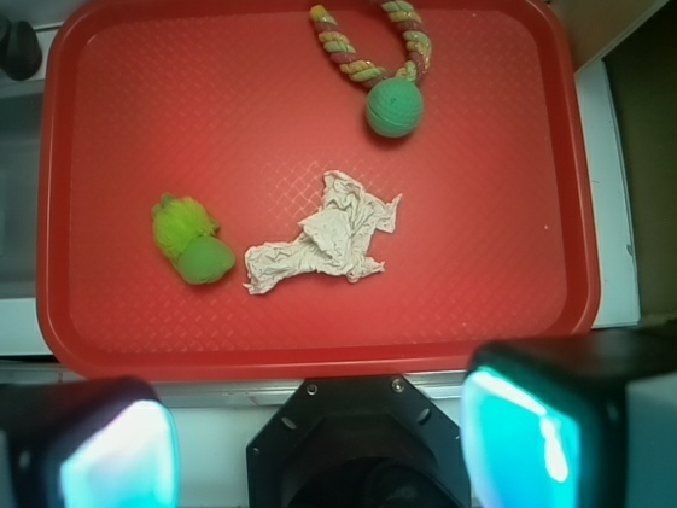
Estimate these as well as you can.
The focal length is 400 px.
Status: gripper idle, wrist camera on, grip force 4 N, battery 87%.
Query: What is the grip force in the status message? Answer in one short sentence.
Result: The grip force is 4 N.
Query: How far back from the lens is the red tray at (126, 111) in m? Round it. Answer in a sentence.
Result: That's 0.30 meters.
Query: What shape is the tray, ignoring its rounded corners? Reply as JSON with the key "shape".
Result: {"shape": "rectangle"}
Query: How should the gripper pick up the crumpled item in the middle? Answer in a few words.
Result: Pinch a raised fold gently
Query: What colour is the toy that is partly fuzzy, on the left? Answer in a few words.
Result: Bright lime green
